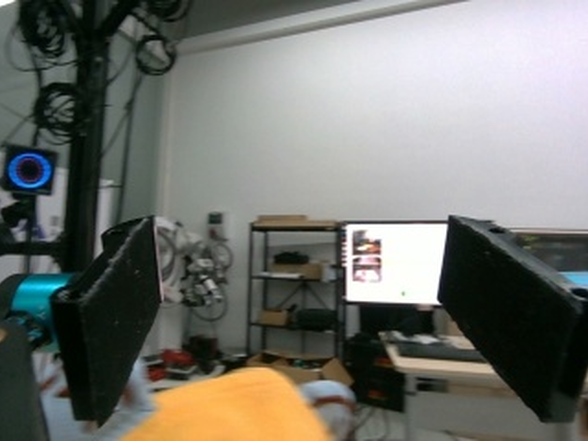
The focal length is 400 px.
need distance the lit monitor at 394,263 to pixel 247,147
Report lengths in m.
2.26 m
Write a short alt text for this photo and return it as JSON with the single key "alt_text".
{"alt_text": "View between two black gripper jaws of a workshop with a shelf, a lit screen, a desk and a blurry yellow-orange object in the foreground."}
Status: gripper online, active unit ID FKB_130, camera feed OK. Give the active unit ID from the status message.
FKB_130
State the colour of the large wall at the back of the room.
The back wall is white.
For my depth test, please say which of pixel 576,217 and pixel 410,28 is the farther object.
pixel 410,28
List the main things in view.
Gripper jaws, shelf, screens, desk, keyboard, cables, cardboard box
